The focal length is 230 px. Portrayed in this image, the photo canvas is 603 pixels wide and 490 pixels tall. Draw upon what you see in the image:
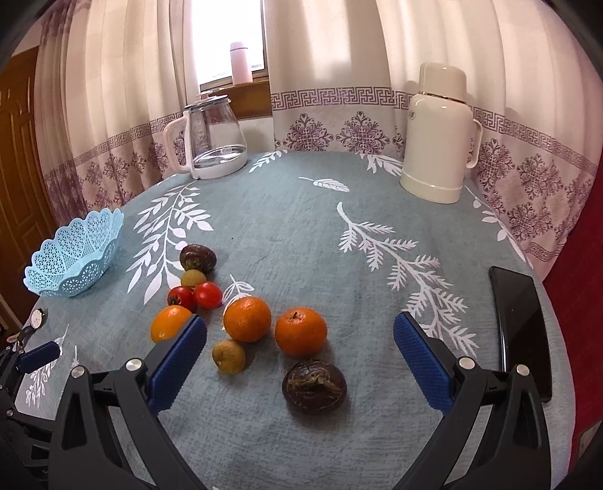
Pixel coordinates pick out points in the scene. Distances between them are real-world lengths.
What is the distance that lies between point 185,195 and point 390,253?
15.71 inches

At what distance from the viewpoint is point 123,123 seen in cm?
61.0

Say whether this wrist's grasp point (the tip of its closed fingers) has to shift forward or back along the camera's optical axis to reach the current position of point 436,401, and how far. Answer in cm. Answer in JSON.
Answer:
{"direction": "back", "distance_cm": 7.0}

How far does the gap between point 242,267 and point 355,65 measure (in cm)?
56.8

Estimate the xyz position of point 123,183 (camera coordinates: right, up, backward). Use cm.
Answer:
(-73.8, 27.1, -73.9)

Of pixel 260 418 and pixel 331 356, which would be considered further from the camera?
pixel 331 356

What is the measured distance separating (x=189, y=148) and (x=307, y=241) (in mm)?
392

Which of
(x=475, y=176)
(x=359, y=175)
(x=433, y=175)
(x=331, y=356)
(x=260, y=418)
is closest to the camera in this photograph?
(x=260, y=418)

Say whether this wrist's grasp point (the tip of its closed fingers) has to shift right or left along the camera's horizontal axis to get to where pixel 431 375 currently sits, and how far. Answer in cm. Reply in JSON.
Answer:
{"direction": "right", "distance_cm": 4.9}

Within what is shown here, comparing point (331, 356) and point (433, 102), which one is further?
point (433, 102)

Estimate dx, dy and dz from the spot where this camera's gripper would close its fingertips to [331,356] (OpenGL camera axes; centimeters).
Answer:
(2.4, -4.8, -3.7)

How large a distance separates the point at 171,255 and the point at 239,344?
177 millimetres

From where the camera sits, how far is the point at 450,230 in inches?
11.03

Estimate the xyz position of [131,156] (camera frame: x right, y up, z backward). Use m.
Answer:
(-0.702, 0.383, -0.728)

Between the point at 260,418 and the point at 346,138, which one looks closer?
the point at 260,418

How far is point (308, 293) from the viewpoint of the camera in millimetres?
221

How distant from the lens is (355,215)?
1.043 ft

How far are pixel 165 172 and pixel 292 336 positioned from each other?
0.84 meters

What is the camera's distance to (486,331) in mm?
157

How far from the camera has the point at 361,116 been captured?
52.8 cm

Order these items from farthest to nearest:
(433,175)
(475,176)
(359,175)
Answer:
(475,176), (359,175), (433,175)

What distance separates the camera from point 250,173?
484 mm

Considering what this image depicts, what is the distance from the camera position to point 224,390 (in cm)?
14.4

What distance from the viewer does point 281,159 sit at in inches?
21.29

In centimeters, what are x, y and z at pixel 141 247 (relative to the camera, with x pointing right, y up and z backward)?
(-24.8, 0.2, -30.4)

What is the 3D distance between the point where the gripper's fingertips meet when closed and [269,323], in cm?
6.0

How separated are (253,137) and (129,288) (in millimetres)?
611
